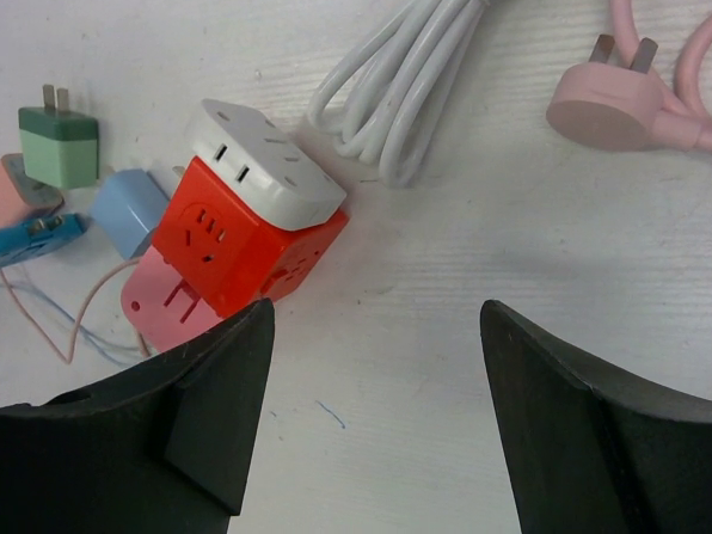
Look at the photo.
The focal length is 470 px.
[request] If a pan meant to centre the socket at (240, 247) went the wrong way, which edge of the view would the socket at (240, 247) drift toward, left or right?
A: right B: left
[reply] B
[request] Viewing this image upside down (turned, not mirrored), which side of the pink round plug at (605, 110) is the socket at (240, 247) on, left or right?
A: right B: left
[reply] A
